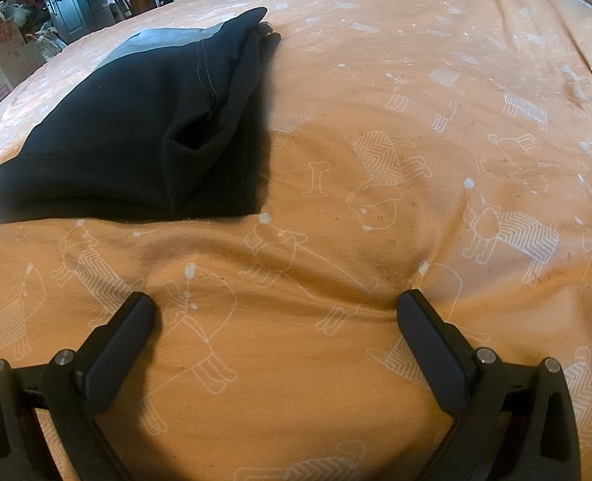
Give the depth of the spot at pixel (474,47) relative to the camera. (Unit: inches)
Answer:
It's 8.2 in away.
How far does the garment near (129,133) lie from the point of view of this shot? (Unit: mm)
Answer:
The camera is 139 mm from the garment near (129,133).
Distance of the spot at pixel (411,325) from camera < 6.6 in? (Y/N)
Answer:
Y
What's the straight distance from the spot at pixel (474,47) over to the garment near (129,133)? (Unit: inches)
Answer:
Just about 13.5 in.
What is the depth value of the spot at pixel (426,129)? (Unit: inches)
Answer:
It's 5.6 in away.
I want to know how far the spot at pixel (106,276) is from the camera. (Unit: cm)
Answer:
Roughly 10.8 cm from the viewpoint.
